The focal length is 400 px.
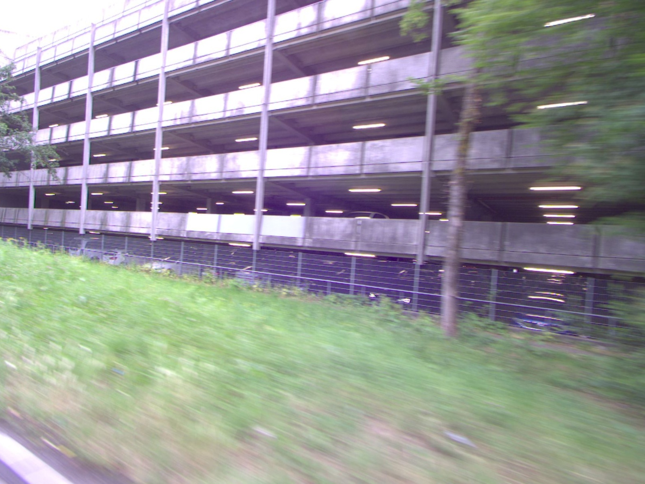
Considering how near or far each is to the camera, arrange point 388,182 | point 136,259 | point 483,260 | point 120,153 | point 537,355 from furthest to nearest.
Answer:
1. point 120,153
2. point 136,259
3. point 388,182
4. point 483,260
5. point 537,355

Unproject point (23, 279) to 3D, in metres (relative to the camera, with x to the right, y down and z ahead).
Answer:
(-4.88, 0.58, 6.30)

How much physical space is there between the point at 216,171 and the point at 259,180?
291cm

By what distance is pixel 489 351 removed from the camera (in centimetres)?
888

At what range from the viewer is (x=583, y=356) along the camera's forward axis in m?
9.70

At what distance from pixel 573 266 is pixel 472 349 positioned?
19.1ft

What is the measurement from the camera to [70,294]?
5.85 meters

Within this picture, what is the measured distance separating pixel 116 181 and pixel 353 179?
1562cm

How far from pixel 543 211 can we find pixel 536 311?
13.1 m

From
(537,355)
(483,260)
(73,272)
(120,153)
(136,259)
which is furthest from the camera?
(120,153)

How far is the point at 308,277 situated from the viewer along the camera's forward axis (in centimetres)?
1635

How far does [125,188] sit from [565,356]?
26.5 metres

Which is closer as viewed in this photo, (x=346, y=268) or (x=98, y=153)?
(x=346, y=268)

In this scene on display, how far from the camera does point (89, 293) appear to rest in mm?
5905

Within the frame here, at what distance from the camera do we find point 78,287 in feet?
20.5

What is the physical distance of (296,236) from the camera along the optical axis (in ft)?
55.2

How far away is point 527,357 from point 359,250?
26.0 ft

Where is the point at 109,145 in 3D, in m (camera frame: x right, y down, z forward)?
(-14.56, -6.33, 26.71)

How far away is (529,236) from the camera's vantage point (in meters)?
12.4

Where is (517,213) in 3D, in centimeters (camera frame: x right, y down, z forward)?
(1213, -170, 2533)

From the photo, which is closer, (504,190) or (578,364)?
(578,364)

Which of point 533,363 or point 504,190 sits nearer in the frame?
point 533,363

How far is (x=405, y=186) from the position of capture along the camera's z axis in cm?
1802
